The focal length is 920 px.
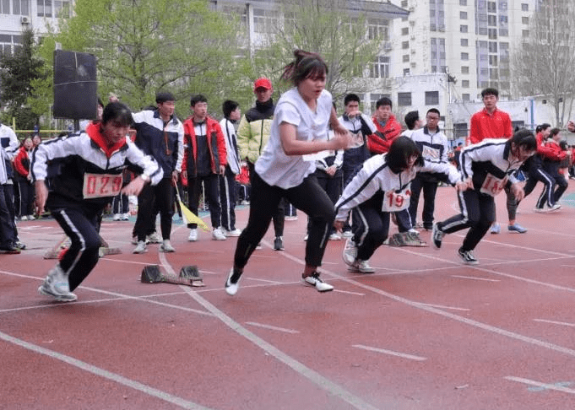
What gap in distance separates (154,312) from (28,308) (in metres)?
1.09

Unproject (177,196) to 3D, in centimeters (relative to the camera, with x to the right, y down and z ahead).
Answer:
(-159, -13, 1324)

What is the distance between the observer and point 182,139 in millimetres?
11989

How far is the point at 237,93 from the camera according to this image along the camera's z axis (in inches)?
1474

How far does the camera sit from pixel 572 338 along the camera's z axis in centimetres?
603

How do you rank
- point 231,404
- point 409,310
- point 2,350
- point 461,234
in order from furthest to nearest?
point 461,234, point 409,310, point 2,350, point 231,404

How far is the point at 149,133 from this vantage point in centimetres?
1157

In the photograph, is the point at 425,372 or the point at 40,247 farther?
the point at 40,247

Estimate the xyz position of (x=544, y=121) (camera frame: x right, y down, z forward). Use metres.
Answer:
(19.56, -6.40, 69.43)

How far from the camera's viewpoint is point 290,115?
7234 millimetres

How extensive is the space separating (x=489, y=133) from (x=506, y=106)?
58814 mm

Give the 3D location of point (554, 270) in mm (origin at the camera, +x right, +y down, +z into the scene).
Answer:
(2770, 679, 9506)

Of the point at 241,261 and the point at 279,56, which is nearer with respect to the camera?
the point at 241,261

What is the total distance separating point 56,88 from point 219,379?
9.47 m

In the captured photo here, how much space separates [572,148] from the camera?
4096 centimetres

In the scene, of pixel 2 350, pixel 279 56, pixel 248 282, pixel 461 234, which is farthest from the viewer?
pixel 279 56

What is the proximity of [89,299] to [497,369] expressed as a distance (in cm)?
396

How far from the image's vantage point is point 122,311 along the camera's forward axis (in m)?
7.27

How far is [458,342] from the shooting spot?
5989 millimetres

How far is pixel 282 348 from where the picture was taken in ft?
19.2

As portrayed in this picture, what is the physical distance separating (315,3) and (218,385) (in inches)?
1238

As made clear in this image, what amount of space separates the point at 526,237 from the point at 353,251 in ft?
14.9

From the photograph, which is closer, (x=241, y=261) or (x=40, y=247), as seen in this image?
(x=241, y=261)
